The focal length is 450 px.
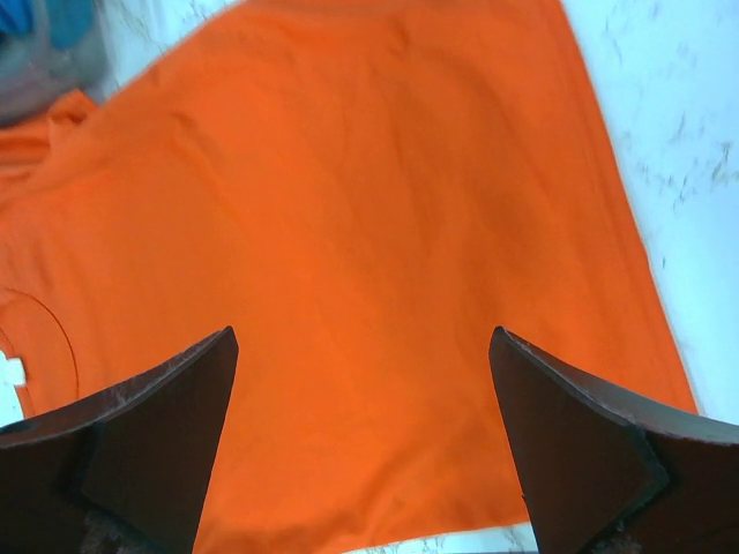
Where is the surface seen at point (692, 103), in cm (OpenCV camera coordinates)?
(20.0, -10.8, 27.4)

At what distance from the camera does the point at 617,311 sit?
295mm

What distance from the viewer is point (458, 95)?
1.022 ft

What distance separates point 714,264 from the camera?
0.278 meters

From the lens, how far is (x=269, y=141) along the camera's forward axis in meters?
0.355

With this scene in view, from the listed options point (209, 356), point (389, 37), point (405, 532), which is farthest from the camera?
point (405, 532)

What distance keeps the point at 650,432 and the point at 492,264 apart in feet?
0.835

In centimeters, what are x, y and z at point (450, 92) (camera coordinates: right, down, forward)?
(5.8, -12.9, 31.3)

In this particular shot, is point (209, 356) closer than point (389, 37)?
Yes

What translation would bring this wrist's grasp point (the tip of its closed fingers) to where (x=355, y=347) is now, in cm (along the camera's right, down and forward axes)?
(-0.8, 3.3, 20.0)

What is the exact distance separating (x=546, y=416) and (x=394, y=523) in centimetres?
29.7

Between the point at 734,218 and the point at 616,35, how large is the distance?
136 mm

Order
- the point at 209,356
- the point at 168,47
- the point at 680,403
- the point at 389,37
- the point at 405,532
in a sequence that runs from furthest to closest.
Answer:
the point at 168,47
the point at 405,532
the point at 389,37
the point at 680,403
the point at 209,356

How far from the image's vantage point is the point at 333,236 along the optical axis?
0.346 m

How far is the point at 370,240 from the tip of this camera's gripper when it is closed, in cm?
19.5

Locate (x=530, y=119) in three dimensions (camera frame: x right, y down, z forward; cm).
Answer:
(10.9, -10.6, 30.0)

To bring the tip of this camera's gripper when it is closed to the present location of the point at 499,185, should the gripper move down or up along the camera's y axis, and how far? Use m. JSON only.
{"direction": "up", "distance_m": 0.085}

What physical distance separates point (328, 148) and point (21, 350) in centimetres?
37.9

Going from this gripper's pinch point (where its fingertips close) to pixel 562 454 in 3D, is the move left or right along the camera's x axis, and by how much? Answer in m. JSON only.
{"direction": "right", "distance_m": 0.043}

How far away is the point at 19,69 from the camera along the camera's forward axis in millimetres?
389

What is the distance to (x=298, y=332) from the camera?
1.184 feet

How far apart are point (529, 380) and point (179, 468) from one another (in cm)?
8.7

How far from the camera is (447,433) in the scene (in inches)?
13.16

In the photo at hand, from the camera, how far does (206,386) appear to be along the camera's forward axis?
12.1cm

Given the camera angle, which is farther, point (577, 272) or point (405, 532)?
point (405, 532)
